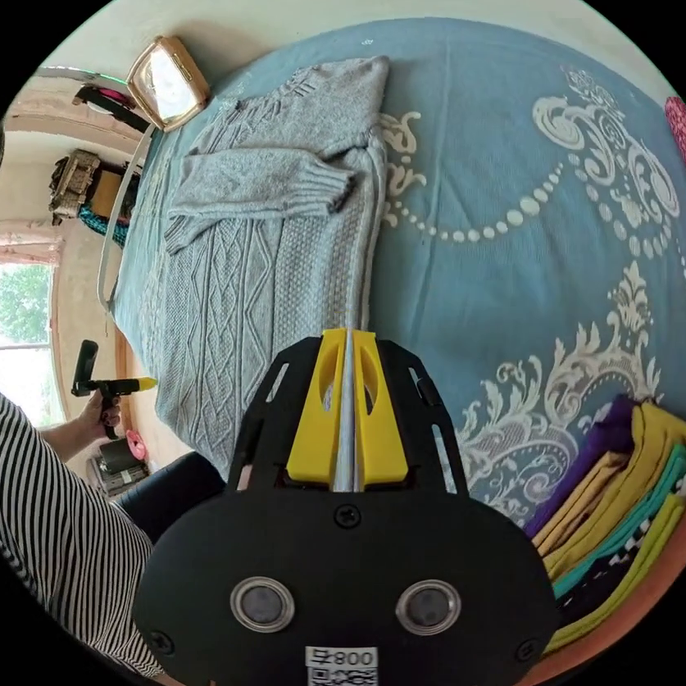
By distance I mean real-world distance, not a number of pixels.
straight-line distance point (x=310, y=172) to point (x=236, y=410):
0.38 meters
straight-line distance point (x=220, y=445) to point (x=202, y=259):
0.36 meters
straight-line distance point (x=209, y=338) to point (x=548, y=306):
0.51 meters
